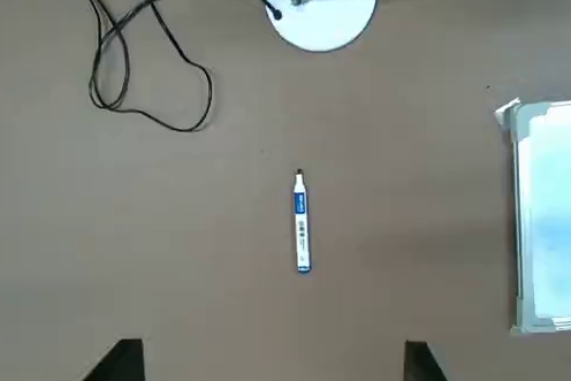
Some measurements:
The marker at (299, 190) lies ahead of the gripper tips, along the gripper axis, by 43.4 cm.
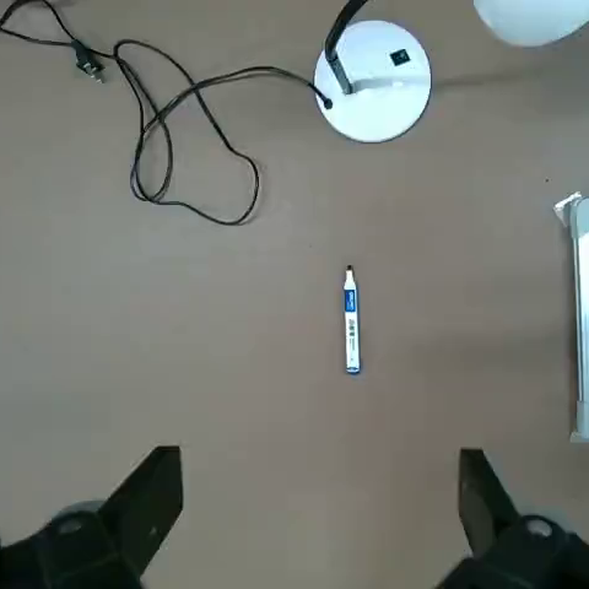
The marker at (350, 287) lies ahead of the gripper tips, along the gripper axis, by 44.3 cm.
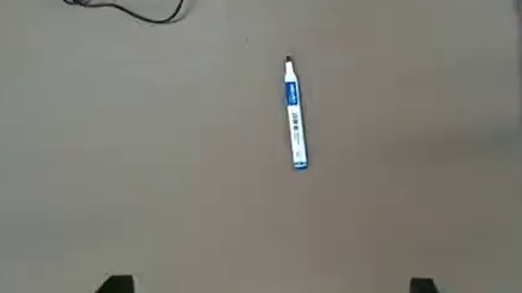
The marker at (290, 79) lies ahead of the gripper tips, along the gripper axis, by 41.6 cm.
